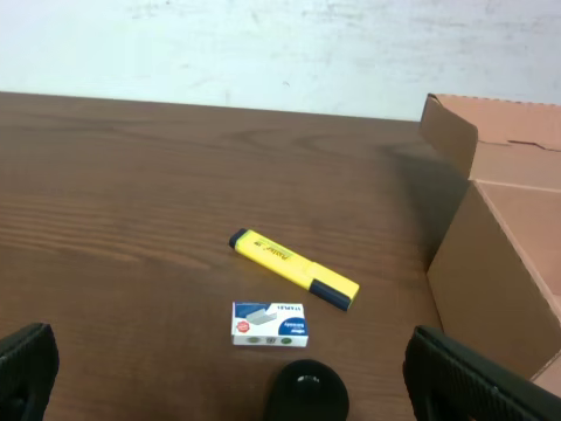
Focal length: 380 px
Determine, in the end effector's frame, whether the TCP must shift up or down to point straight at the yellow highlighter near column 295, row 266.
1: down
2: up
1
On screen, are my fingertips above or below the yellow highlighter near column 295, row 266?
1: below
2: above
1
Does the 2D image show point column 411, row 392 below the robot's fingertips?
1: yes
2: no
1
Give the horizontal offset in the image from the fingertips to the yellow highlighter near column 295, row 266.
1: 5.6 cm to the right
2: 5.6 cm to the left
1
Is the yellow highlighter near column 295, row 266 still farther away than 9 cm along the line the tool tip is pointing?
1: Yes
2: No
1
